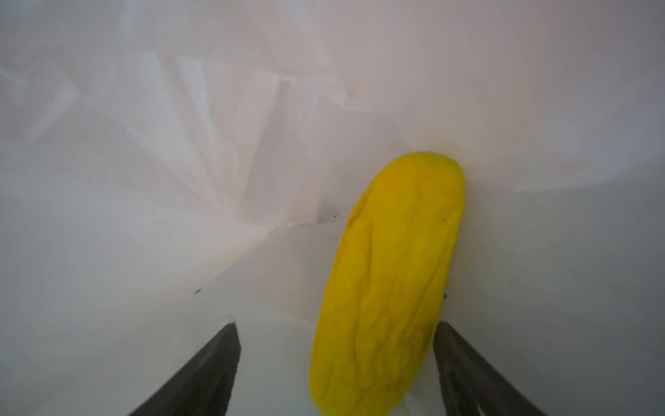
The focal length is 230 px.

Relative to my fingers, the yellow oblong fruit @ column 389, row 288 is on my right.
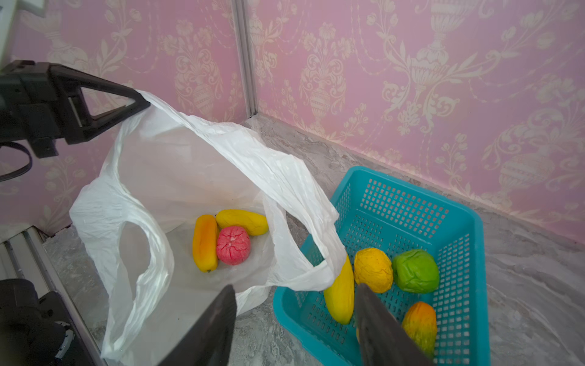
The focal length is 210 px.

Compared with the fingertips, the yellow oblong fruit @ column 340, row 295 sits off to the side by 8 cm right.
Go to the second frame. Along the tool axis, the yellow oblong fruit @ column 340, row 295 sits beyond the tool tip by 16 cm.
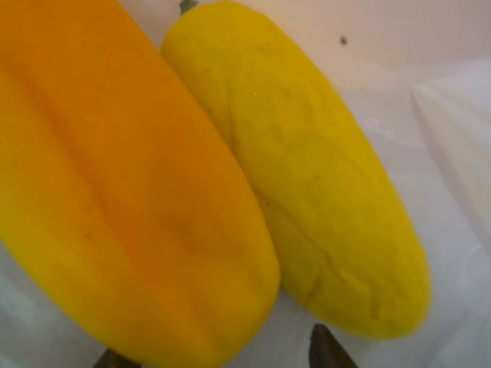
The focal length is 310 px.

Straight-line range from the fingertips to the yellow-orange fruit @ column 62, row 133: 7 cm.
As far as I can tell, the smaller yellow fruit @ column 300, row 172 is 10 cm from the camera.
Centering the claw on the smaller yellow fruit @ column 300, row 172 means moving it 3 cm right and 4 cm up.
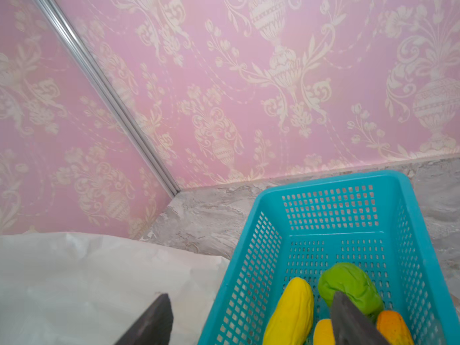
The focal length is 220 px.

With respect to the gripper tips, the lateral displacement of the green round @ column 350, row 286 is 13 cm right.
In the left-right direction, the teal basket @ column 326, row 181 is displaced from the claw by 15 cm right.
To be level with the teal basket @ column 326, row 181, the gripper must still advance 30 cm.
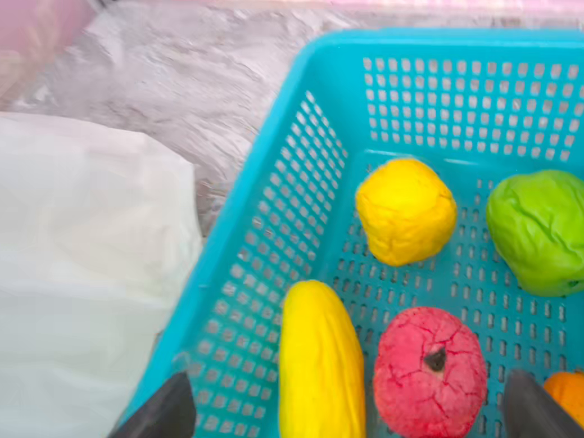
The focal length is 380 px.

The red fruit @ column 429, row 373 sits 20 cm from the camera.
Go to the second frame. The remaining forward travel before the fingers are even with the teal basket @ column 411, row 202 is 32 cm.
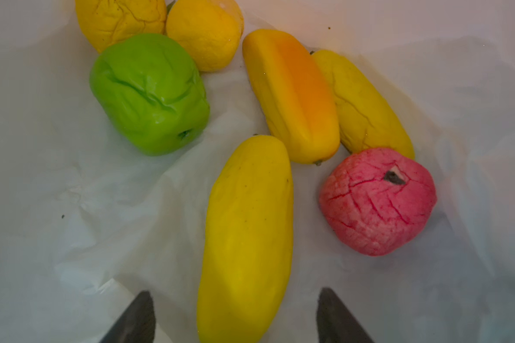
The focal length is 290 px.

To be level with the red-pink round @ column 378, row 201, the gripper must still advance 9 cm.
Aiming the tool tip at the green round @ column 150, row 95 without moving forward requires 5 cm left and 3 cm up.
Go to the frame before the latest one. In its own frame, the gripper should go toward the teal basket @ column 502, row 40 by 11 cm right and 5 cm up.
